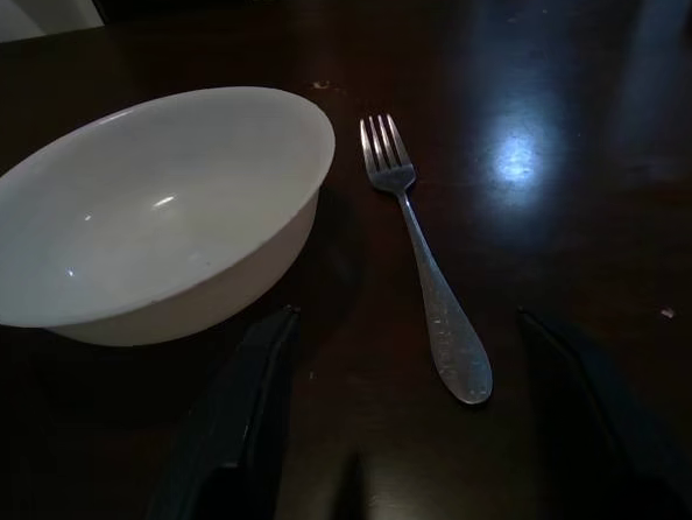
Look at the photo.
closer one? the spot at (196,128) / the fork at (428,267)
fork at (428,267)

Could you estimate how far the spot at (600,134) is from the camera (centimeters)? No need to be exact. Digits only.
25

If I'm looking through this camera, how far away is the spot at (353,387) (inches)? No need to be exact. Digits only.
6

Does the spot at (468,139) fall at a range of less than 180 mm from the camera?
no

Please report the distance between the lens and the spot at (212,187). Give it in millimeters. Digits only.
249

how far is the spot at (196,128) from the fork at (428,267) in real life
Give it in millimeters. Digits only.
141

